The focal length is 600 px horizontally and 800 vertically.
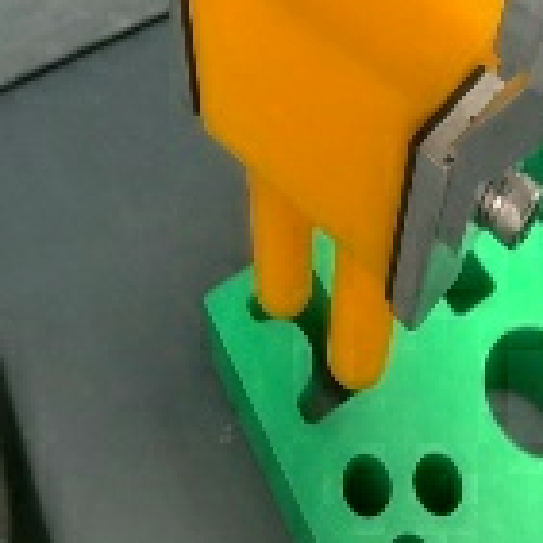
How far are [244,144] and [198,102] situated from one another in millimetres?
20

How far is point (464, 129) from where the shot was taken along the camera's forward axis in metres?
0.110

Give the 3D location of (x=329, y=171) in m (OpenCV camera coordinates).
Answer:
(0.013, -0.017, 0.139)

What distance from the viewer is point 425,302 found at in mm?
138

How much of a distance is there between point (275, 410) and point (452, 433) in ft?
0.268

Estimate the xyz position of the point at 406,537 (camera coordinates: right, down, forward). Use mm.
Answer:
(58, 86, 256)

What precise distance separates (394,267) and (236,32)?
55 mm

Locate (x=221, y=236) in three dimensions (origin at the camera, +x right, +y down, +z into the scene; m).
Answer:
(-0.032, -0.017, 0.388)

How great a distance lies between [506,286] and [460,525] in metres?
0.101

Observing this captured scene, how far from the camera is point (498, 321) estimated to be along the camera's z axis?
29.8cm

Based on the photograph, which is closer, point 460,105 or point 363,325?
point 460,105

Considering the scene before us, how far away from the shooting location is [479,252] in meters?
0.317

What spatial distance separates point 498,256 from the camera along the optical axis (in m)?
0.315

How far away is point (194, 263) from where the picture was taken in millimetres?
380

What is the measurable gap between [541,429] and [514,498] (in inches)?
2.98

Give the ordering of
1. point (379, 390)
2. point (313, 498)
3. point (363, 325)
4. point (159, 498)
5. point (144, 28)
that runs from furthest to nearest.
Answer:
point (144, 28)
point (159, 498)
point (379, 390)
point (313, 498)
point (363, 325)

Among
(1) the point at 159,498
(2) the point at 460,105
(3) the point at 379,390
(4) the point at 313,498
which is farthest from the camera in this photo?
(1) the point at 159,498

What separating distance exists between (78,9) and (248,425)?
29.1cm

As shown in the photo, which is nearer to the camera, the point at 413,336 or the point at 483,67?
the point at 483,67

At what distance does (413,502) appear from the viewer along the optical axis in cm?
25.9

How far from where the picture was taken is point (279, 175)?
0.155 meters

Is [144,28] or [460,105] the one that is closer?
[460,105]

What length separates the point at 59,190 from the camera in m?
0.409
